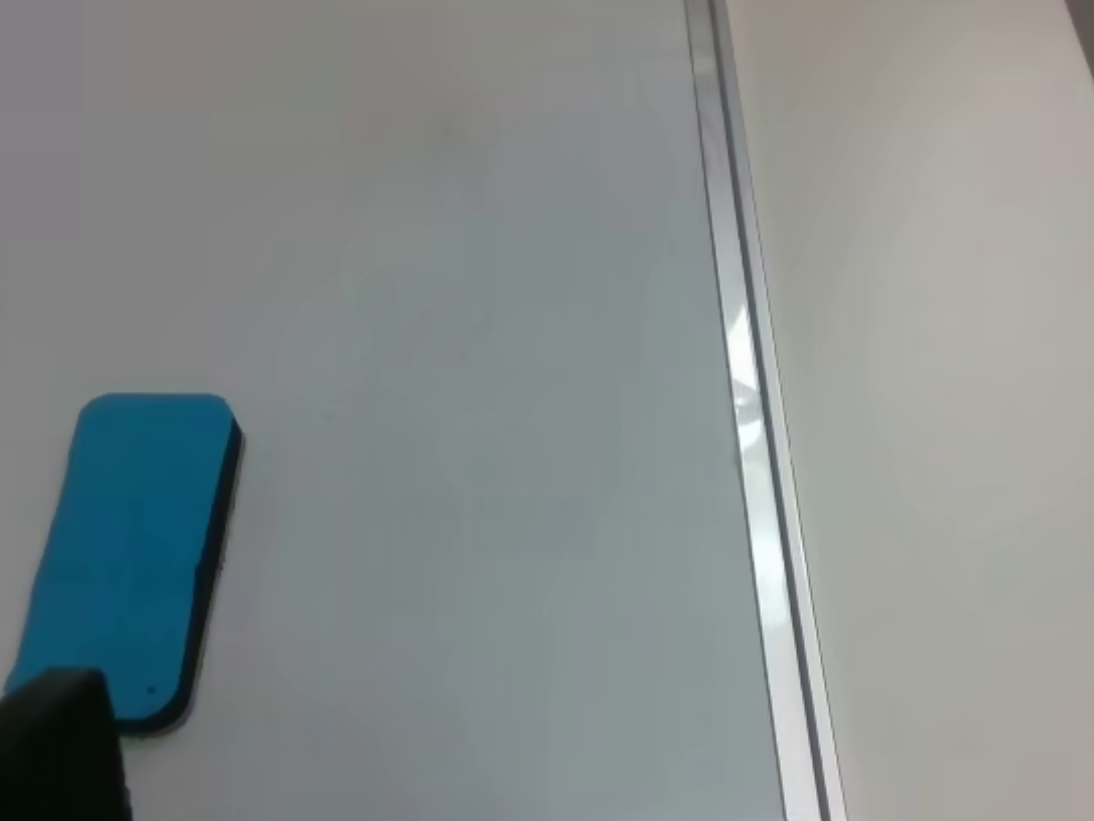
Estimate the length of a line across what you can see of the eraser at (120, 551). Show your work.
True span ≈ 5.1 cm
Endpoints: (49, 533), (216, 577)
Span in the image = √((216 − 49)² + (577 − 533)²) = 173 px
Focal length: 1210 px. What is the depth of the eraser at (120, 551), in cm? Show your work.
Depth = focal length × true span / span in the image = 1210 × 5.1 / 173 = 35.7 cm
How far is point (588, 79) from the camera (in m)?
0.490
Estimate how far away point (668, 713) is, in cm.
36.8
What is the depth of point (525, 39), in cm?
50.1
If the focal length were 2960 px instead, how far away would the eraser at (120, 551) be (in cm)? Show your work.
Depth = focal length × true span / span in the image = 2960 × 5.1 / 173 = 87.3 cm
